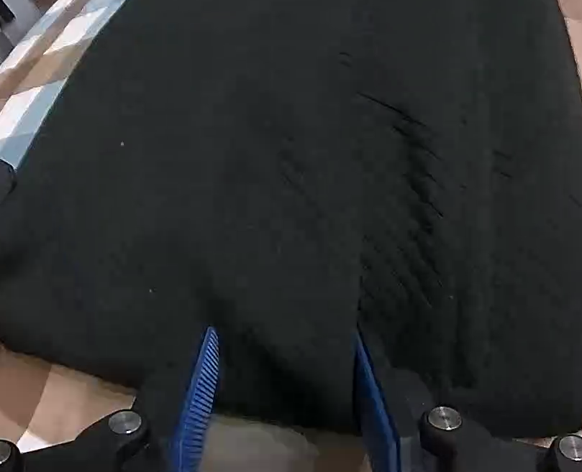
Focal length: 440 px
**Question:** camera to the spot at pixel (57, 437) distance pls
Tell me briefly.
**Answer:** Roughly 15.2 cm.

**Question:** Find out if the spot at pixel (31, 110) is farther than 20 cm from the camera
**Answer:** Yes.

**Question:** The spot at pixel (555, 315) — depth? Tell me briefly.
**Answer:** Roughly 11.0 cm.

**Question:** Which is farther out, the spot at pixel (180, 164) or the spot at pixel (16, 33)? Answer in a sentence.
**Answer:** The spot at pixel (16, 33) sits farther back.

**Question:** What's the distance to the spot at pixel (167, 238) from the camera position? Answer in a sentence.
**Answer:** Its depth is about 16.2 cm.

